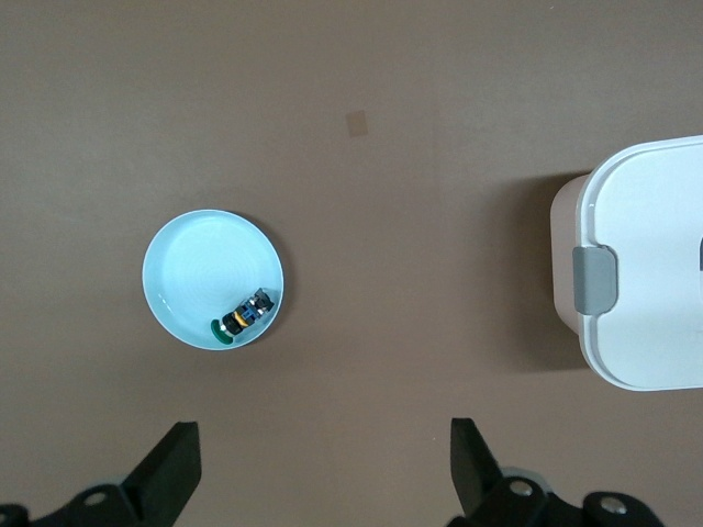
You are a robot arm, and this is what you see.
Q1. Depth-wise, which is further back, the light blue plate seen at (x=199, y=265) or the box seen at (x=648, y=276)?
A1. the light blue plate

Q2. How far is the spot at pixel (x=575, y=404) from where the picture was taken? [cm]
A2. 56.7 centimeters

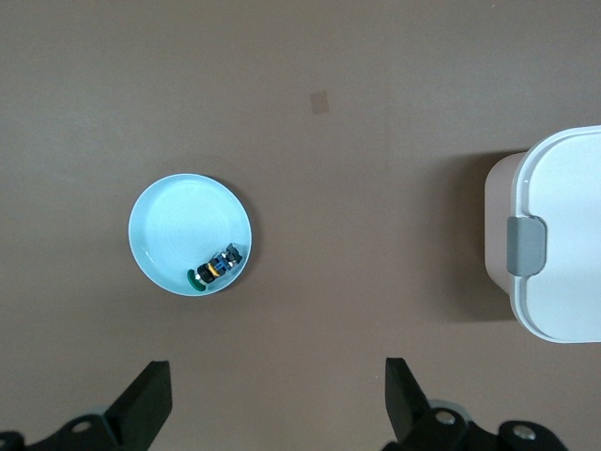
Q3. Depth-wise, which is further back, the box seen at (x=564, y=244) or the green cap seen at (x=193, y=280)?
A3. the green cap

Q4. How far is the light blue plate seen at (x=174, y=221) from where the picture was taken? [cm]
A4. 55.1 centimeters

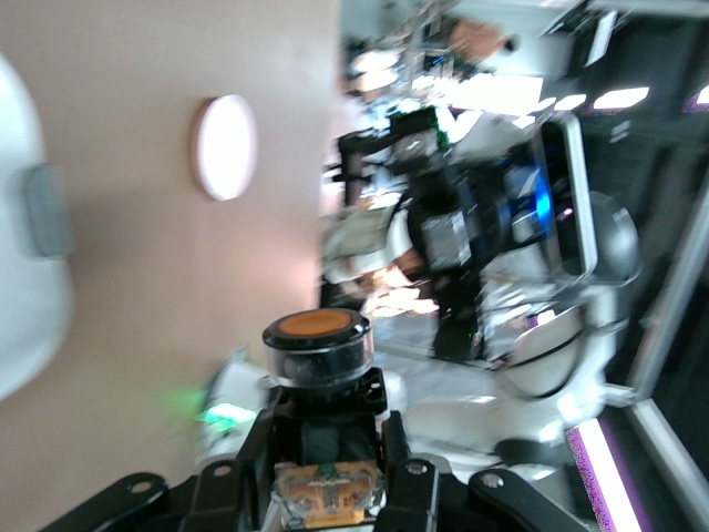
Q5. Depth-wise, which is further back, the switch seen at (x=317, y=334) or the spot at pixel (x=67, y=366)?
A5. the spot at pixel (x=67, y=366)

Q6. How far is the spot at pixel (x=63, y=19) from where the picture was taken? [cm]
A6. 45.0 centimeters

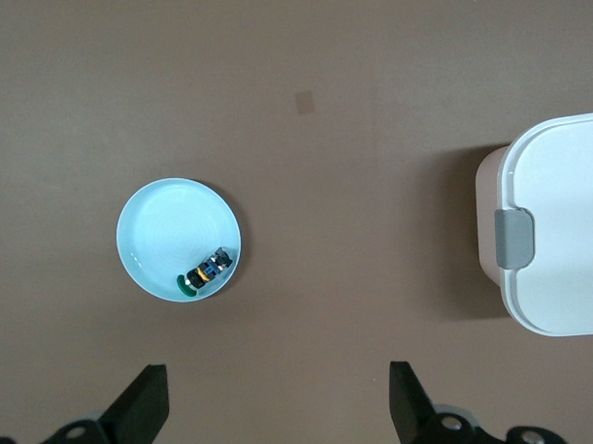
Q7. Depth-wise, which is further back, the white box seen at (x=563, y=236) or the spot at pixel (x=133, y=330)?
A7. the spot at pixel (x=133, y=330)

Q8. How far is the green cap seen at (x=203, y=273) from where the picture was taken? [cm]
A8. 53.3 centimeters

